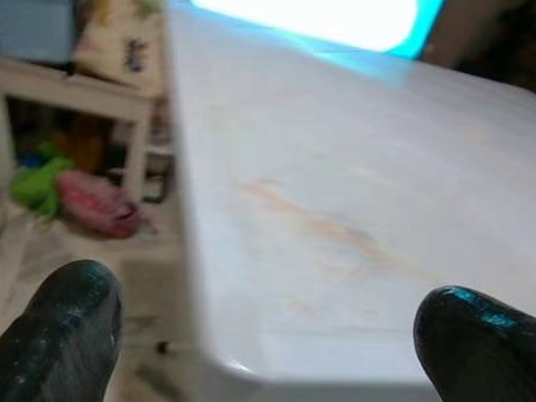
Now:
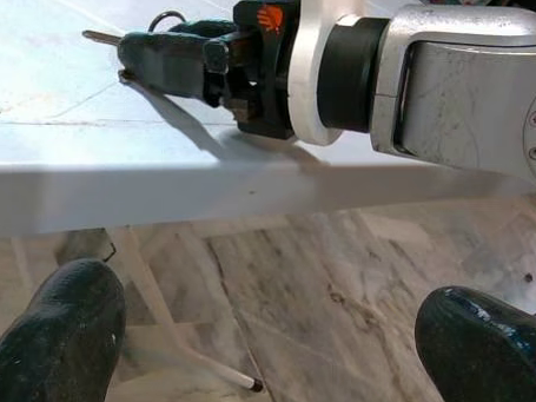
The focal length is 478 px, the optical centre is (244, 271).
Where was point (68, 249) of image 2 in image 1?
hidden
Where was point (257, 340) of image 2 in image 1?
out of view
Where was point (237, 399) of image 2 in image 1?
out of view
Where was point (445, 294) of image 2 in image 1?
on the gripper
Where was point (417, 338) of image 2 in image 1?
on the gripper
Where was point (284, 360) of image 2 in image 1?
out of view
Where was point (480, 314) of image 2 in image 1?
on the gripper
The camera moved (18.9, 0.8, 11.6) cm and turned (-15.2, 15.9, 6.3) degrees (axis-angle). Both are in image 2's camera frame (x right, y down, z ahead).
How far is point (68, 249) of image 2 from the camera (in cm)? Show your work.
Same point in image 1: hidden, so can't triangulate
Depth by eye ≈ 102.7 cm
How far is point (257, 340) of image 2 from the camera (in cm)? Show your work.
Same point in image 1: out of view, so can't triangulate
Depth by eye ≈ 108.7 cm
